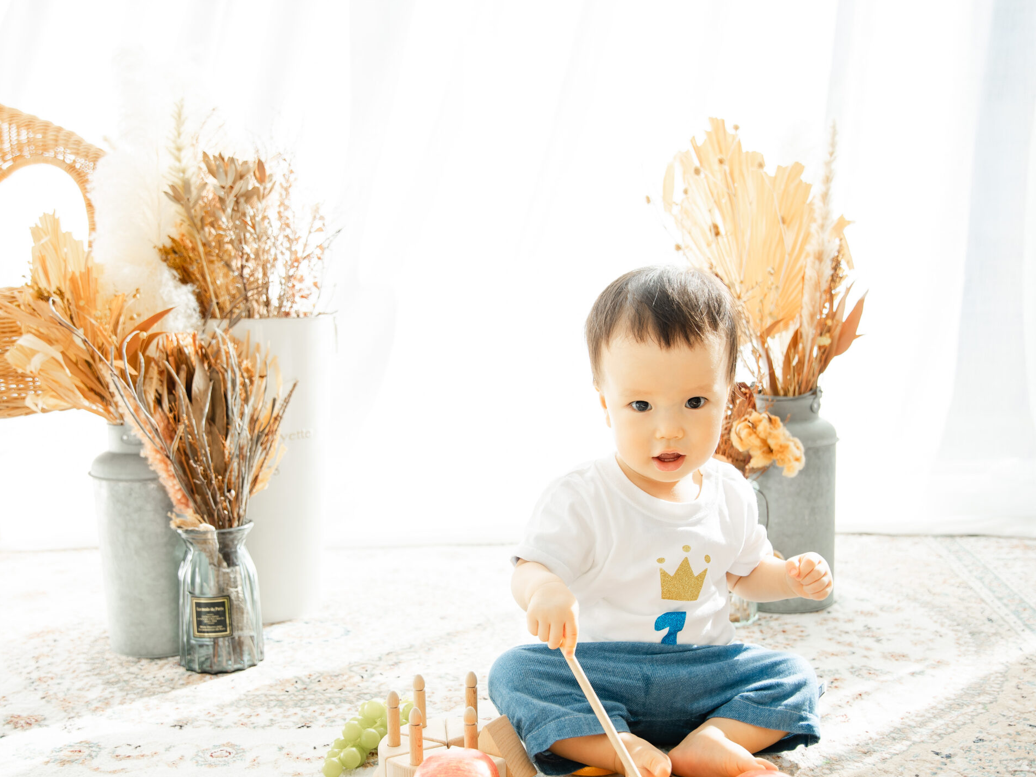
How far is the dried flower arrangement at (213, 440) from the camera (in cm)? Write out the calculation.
Endpoints: (218, 327), (218, 528)
Real size ~ 30.1 cm
Size in the image = 528 - 327 = 201 px
Focal length ~ 1060 px
Depth = focal length * real size / size in the image = 1060 * 30.1 / 201 = 158.7 cm
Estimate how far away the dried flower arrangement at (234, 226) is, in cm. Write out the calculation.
Endpoints: (180, 104), (314, 312)
Real size ~ 38.9 cm
Size in the image = sqrt((314 - 180)**2 + (312 - 104)**2) = 247 px
Depth = focal length * real size / size in the image = 1060 * 38.9 / 247 = 166.9 cm
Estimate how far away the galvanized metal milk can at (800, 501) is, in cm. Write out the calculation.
Endpoints: (796, 395), (793, 613)
Real size ~ 37.9 cm
Size in the image = sqrt((796 - 793)**2 + (613 - 395)**2) = 218 px
Depth = focal length * real size / size in the image = 1060 * 37.9 / 218 = 184.3 cm
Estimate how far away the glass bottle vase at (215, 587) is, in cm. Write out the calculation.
Endpoints: (210, 529), (224, 671)
Real size ~ 21.9 cm
Size in the image = sqrt((224 - 210)**2 + (671 - 529)**2) = 143 px
Depth = focal length * real size / size in the image = 1060 * 21.9 / 143 = 162.3 cm
